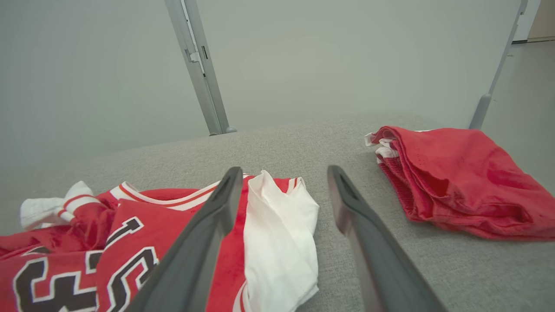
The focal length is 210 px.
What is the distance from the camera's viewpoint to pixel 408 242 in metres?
0.19

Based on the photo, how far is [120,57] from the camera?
585 mm

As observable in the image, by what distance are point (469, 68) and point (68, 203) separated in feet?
3.40

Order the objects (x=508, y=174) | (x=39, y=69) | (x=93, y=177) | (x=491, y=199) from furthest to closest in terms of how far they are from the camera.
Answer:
1. (x=39, y=69)
2. (x=93, y=177)
3. (x=508, y=174)
4. (x=491, y=199)

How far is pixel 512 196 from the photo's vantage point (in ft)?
0.61

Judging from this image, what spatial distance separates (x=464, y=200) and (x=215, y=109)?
2.186 ft

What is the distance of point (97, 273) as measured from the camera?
0.14m

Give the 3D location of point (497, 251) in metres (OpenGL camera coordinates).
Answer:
(0.190, -0.081, -0.173)

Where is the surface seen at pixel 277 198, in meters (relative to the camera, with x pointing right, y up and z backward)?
(0.001, -0.039, -0.198)

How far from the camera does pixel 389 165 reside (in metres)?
0.23

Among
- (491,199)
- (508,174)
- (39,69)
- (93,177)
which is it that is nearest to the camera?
(491,199)

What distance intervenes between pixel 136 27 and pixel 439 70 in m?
0.93

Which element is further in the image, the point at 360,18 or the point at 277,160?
the point at 360,18

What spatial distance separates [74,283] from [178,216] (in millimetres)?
80

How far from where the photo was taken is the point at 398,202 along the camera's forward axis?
0.741ft

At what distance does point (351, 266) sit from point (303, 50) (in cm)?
60.8

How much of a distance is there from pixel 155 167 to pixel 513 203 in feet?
1.41

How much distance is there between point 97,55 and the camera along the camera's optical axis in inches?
22.68

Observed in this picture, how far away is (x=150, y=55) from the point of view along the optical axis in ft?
1.94

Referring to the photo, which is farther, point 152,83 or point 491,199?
point 152,83

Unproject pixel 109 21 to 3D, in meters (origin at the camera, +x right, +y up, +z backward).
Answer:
(-0.435, 0.352, -0.537)

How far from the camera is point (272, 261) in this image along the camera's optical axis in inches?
5.93

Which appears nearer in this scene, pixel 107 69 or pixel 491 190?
pixel 491 190
